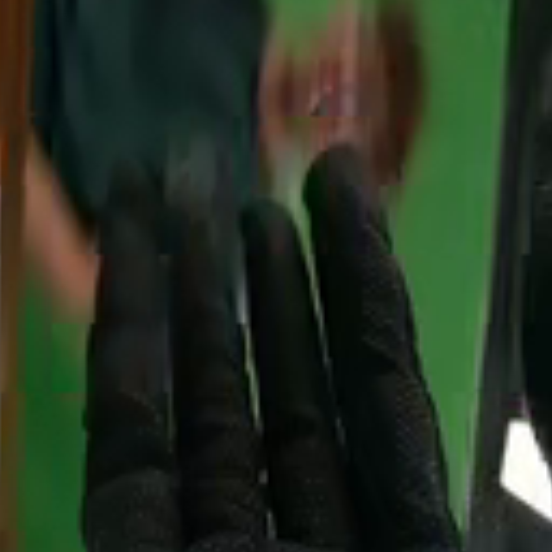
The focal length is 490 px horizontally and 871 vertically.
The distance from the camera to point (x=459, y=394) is 1.333 m.
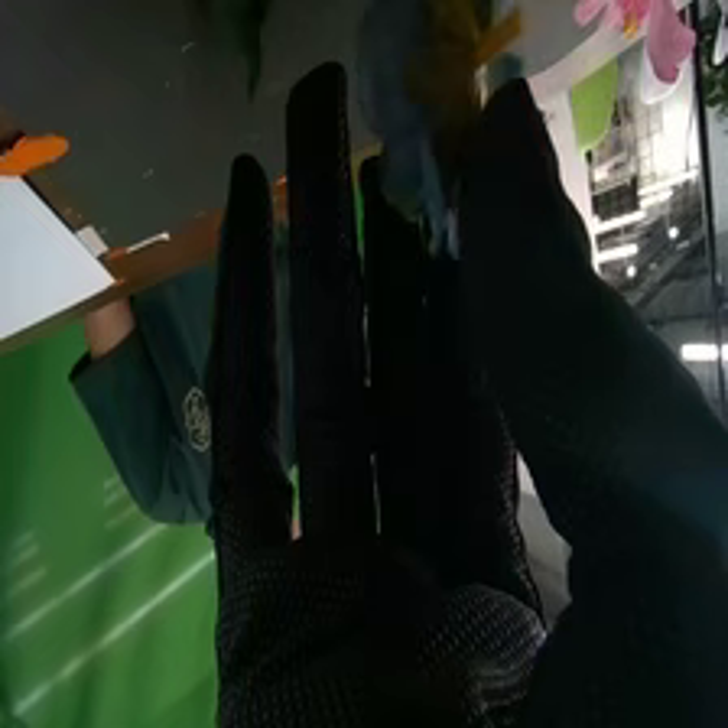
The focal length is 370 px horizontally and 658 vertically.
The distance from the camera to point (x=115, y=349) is 0.636 m.
